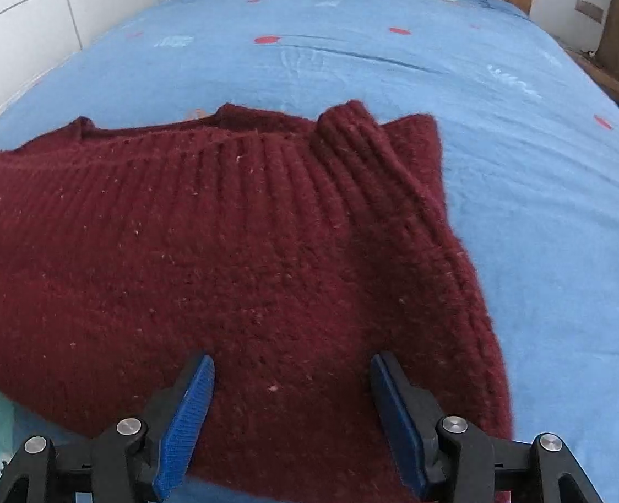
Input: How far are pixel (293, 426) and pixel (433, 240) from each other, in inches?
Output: Approximately 3.6 inches.
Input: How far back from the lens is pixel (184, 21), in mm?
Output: Approximately 592 millimetres.
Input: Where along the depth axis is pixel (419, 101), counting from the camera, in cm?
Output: Approximately 31.3 centimetres.
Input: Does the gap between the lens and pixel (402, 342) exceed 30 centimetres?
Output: No.
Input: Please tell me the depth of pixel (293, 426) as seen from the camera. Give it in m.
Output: Approximately 0.105 metres.
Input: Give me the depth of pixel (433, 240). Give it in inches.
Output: Approximately 5.4 inches.
